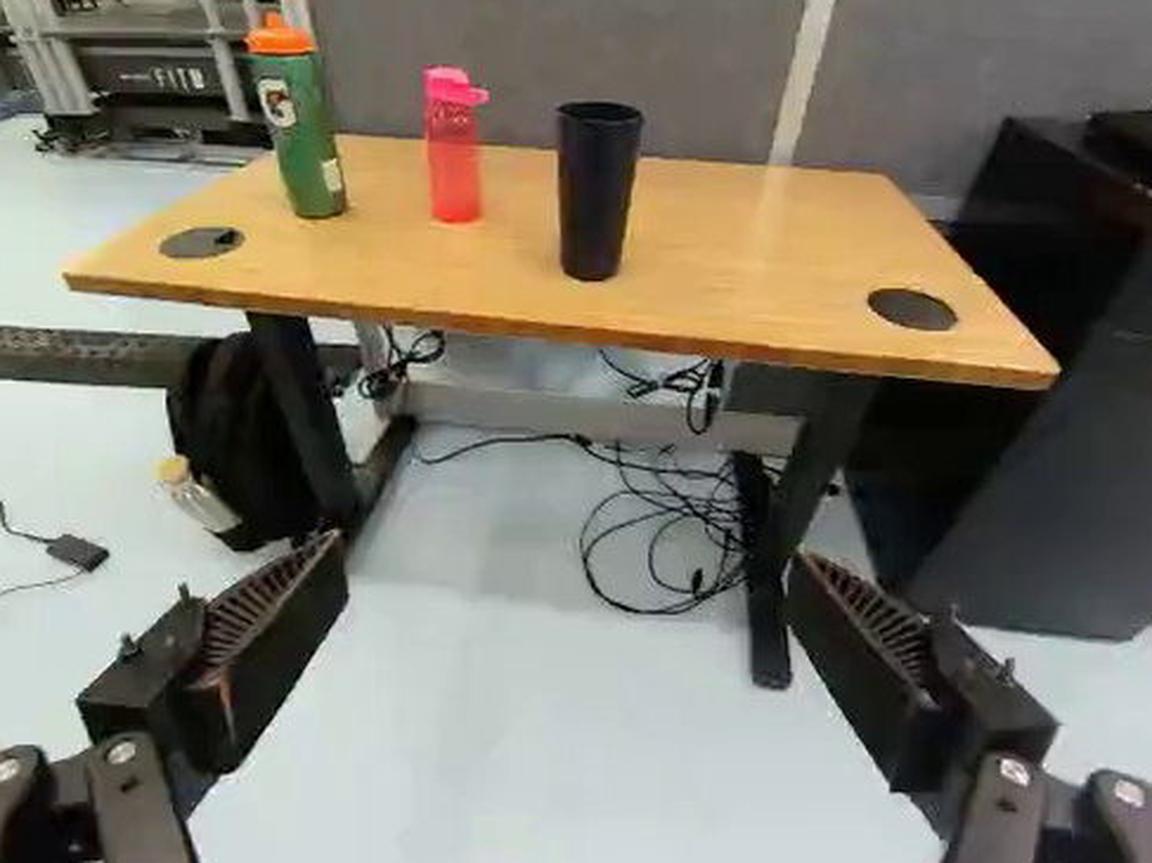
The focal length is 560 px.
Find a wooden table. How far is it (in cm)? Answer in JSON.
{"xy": [779, 294], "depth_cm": 64.5}
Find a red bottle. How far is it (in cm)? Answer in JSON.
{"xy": [452, 152], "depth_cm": 71.6}
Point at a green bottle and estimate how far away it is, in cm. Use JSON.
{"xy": [299, 126], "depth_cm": 68.7}
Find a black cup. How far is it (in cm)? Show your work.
Pixel: (594, 192)
Endpoints: (559, 191), (630, 191)
Apparent size = 630 − 559 = 71 px
Actual size ≈ 7.3 cm
Distance from the camera = focal length × actual size ÷ apparent size = 560 × 7.3 ÷ 71 = 57.6 cm
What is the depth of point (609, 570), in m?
1.17
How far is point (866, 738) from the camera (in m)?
0.13
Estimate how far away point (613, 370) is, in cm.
137.8
